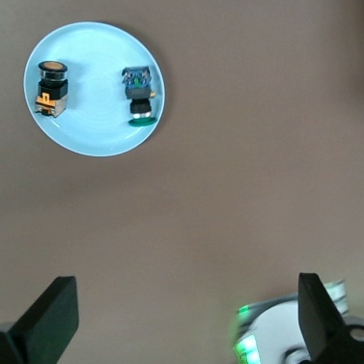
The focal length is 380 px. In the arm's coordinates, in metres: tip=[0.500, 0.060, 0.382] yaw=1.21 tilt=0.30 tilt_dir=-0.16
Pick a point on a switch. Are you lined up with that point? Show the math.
Switch: pixel (51, 86)
Spot straight below the gripper: (188, 81)
Error right in the image ≈ -0.174 m
Error up in the image ≈ 0.009 m
Image right, in the arm's axes = (cos(yaw), sin(yaw)) = (cos(1.21), sin(1.21)) = (0.353, 0.936)
Image up, in the arm's axes = (-sin(yaw), cos(yaw)) = (-0.936, 0.353)
Move = error right × image right + error up × image up = -0.174 × (0.353, 0.936) + 0.009 × (-0.936, 0.353) = (-0.070, -0.160) m
New position = tip + move = (0.500, 0.060) + (-0.070, -0.160) = (0.430, -0.100) m
Distance to move = √((-0.070)² + (-0.160)²) = 0.175 m
Lined up (within 0.02 m)? 0.175 ≥ 0.02, so no
